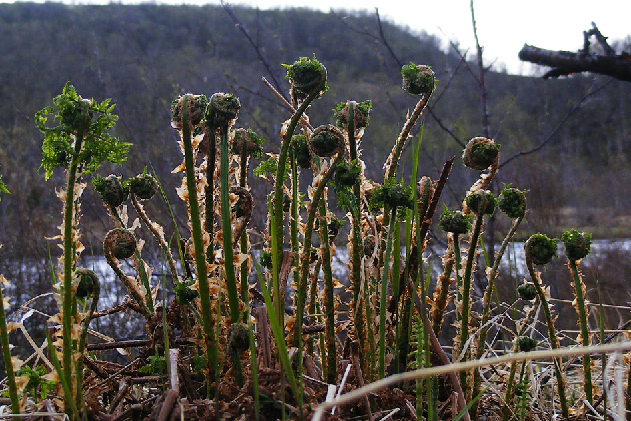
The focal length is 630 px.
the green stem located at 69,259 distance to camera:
43.0 centimeters
